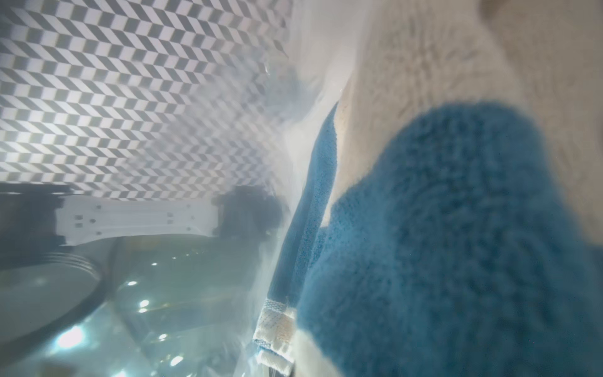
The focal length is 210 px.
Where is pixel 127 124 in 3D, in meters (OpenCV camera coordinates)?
(-0.351, -0.121, 0.419)

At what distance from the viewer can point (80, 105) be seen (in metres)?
0.382

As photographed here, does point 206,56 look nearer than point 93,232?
No

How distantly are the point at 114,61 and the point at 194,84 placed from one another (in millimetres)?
126

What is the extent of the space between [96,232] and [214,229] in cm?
17.7

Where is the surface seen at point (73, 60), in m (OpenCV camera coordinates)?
(-0.379, -0.199, 0.348)

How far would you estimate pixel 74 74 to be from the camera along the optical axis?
0.357 meters

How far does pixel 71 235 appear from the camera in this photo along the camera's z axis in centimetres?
32.5

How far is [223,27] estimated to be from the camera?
0.400 meters

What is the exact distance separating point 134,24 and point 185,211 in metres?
0.306

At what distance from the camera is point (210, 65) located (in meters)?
0.429

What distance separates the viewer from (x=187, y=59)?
41.1 centimetres

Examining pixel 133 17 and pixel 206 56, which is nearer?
pixel 133 17

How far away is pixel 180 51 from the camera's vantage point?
1.309 feet

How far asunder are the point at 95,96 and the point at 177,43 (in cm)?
17.5

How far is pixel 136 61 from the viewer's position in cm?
38.3
